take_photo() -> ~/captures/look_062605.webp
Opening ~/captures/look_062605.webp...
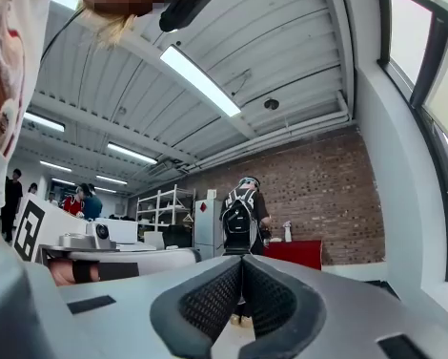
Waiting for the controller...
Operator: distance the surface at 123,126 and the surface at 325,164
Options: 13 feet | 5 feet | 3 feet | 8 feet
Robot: 13 feet
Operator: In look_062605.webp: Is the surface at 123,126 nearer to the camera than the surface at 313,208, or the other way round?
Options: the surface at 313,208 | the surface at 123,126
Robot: the surface at 313,208
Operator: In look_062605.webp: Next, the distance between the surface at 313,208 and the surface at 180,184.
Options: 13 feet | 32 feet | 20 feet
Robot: 13 feet
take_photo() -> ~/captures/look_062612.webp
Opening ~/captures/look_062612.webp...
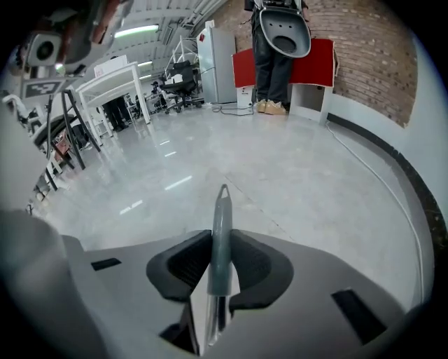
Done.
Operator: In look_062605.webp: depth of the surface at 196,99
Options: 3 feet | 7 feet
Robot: 7 feet
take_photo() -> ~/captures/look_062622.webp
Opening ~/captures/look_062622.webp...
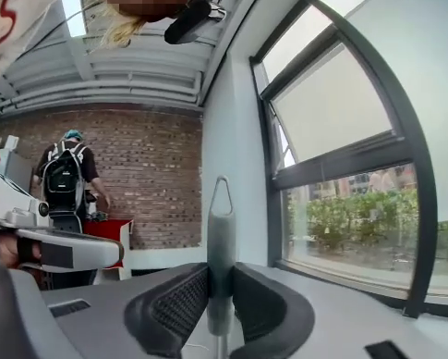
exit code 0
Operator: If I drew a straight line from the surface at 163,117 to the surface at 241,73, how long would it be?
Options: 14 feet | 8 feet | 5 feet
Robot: 5 feet
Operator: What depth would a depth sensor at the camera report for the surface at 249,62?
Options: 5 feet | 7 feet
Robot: 5 feet
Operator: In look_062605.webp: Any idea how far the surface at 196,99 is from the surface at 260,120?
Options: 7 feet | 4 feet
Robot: 4 feet
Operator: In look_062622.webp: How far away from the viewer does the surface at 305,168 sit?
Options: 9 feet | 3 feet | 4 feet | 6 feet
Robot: 3 feet
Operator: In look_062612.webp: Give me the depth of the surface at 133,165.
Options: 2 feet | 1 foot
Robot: 1 foot
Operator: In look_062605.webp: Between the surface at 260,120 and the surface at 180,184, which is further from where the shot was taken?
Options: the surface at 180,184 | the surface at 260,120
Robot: the surface at 180,184
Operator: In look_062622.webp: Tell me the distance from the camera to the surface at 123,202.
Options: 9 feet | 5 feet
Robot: 5 feet
